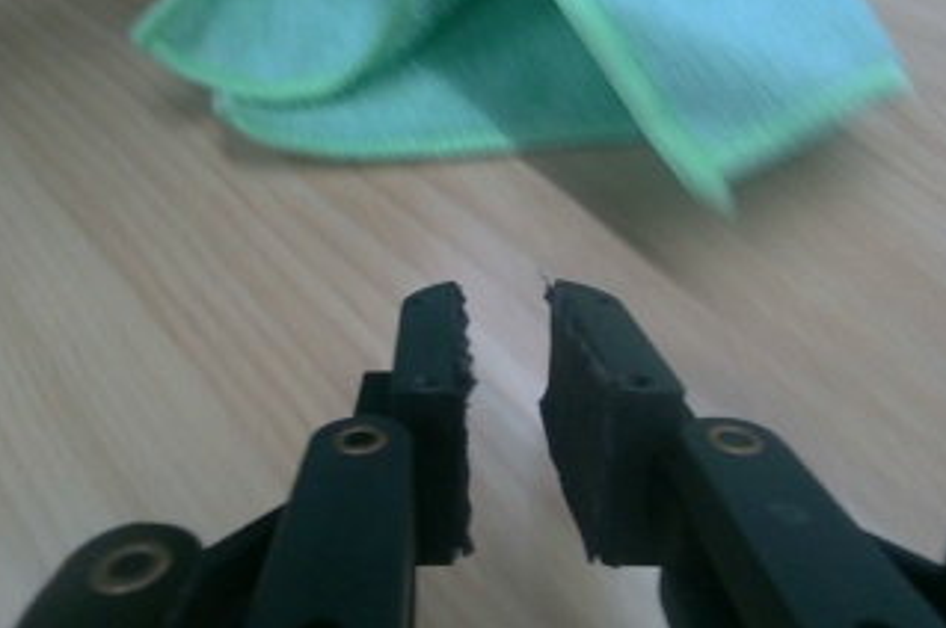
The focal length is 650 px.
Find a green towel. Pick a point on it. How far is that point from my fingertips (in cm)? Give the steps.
Where the fingertips would meet: pixel (500, 336), depth ≈ 11.2 cm
Green towel: pixel (401, 51), depth ≈ 18.3 cm
Ahead = object depth - fingertip depth = 18.3 - 11.2 = 7.1 cm
Right of the fingertips ≈ -2.2 cm
Down from the fingertips ≈ -7.7 cm
Straight-line distance = √(ahead² + right² + down²) = √(7.1² + (-2.2)² + (-7.7)²) = 10.7 cm
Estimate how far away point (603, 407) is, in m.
0.07
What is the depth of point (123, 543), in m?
0.06
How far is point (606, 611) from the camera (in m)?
0.12
